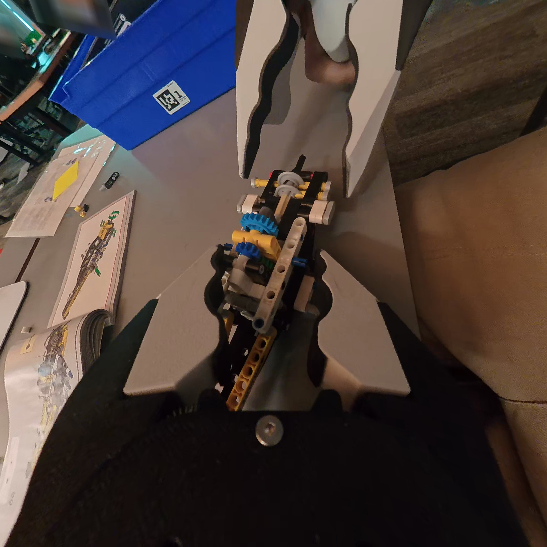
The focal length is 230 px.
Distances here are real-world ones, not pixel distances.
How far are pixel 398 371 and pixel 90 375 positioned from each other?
0.088 metres

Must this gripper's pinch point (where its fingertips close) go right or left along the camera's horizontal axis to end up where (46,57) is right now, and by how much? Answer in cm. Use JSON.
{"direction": "left", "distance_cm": 170.1}

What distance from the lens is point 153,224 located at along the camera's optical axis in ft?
0.918

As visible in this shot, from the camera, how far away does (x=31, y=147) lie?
3.292 m

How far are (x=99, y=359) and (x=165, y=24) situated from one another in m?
0.347

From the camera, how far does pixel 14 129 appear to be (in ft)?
10.387

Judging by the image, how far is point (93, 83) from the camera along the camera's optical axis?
11.45 inches

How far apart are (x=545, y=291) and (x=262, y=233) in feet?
0.542

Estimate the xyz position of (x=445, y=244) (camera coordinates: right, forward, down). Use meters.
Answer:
(0.130, 0.174, -0.022)

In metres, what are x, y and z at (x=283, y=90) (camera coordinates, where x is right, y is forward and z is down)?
(0.008, 0.174, -0.139)

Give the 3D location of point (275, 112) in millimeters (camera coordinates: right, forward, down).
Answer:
(1, 179, -126)

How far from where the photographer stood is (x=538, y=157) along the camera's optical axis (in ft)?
0.537

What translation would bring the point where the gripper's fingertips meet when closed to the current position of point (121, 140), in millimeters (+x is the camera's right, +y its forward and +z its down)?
(-246, 219, -200)

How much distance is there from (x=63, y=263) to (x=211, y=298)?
38.7 centimetres

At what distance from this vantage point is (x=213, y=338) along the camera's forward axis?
76mm

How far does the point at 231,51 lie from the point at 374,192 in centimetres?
26.2

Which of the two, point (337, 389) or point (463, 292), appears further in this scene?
point (463, 292)

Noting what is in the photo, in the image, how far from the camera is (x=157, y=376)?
6.5 centimetres

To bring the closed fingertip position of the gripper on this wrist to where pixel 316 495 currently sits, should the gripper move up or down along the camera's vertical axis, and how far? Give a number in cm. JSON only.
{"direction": "down", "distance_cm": 5.4}

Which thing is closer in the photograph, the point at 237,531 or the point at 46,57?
the point at 237,531

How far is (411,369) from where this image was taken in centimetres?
6.7

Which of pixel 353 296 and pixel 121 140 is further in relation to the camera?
pixel 121 140

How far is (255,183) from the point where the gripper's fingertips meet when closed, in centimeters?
5.6

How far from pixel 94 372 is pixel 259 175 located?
20.9 cm

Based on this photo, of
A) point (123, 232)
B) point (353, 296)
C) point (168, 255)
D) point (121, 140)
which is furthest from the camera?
point (121, 140)

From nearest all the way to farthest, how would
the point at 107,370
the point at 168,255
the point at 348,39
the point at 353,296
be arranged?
the point at 107,370
the point at 353,296
the point at 348,39
the point at 168,255

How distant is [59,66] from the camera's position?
165.3 cm
